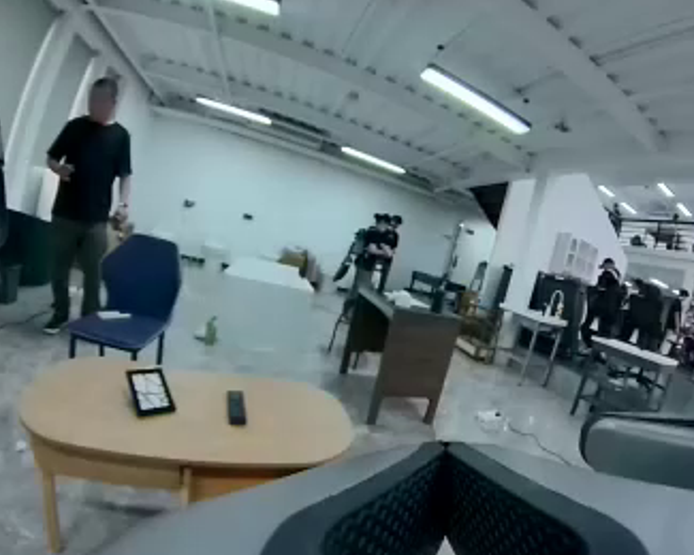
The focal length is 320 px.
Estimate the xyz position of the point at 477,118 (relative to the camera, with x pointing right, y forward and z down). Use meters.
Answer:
(1.489, 3.447, -1.977)

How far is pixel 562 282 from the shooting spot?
3265 millimetres

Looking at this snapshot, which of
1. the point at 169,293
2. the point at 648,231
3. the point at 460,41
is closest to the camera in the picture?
the point at 169,293

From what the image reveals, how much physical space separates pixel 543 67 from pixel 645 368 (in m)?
2.63

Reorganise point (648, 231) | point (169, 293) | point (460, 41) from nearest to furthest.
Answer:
point (169, 293), point (460, 41), point (648, 231)

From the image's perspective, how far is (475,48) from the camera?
2220mm

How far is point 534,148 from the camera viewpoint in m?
3.55

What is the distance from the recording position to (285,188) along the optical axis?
18.495 feet

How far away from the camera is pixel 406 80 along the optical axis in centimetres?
320.6

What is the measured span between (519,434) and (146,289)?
247.9 cm

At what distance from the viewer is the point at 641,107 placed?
182.0 centimetres

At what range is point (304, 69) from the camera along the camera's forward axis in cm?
369.0

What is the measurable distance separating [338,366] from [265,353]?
61.9cm

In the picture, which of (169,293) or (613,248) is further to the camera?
(613,248)

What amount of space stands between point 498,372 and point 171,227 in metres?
5.56

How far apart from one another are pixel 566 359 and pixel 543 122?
9.214 feet

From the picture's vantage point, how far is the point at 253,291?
2.72 m

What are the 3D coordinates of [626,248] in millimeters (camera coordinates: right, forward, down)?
(4871, 4258, -555)

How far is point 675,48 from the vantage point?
1.11 metres

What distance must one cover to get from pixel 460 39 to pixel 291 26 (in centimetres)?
169.7

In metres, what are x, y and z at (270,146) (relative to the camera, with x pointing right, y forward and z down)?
(-1.382, 5.477, -2.226)

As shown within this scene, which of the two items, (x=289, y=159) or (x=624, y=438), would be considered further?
(x=289, y=159)
